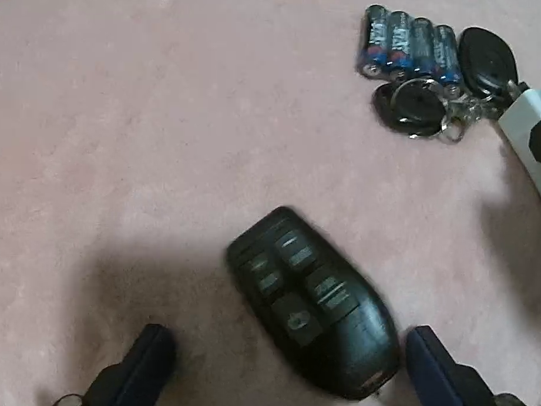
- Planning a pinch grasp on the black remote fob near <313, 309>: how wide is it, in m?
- About 0.032m
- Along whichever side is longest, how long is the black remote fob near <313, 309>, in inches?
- About 2.5in
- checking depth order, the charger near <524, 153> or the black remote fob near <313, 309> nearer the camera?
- The black remote fob
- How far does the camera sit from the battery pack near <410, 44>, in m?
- About 0.148m
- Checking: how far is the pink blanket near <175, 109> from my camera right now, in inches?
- About 5.3in
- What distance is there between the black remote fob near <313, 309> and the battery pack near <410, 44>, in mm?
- About 131mm
